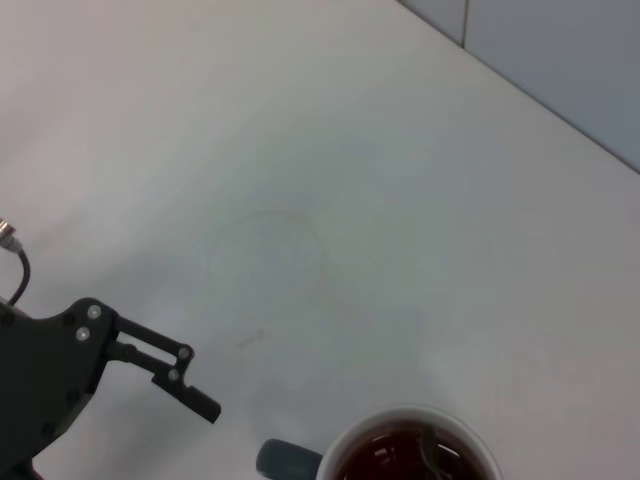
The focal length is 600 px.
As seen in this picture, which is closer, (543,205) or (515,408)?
(515,408)

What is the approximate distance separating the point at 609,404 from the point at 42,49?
528mm

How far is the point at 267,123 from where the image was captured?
47.2cm

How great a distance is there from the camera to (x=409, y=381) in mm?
362

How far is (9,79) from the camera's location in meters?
0.531

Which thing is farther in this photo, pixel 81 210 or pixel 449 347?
pixel 81 210

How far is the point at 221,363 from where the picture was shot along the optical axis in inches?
15.03

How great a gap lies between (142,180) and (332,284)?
6.79 inches

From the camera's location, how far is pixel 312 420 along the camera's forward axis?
35.8 centimetres

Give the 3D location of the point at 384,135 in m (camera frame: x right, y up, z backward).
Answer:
(0.043, 0.079, -0.453)

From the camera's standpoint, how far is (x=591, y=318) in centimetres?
36.7

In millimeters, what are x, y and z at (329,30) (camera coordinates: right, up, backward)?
(2, 178, -513)

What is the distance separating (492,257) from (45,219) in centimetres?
32.2

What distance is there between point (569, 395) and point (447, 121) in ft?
0.692

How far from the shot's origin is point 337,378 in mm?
368

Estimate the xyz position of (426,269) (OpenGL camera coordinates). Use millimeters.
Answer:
(65, -18, -396)

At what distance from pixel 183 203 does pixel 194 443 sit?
0.172 meters

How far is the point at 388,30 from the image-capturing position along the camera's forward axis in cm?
50.4

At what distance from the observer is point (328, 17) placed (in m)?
0.521

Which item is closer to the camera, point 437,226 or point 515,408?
point 515,408

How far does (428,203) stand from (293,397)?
0.160 metres
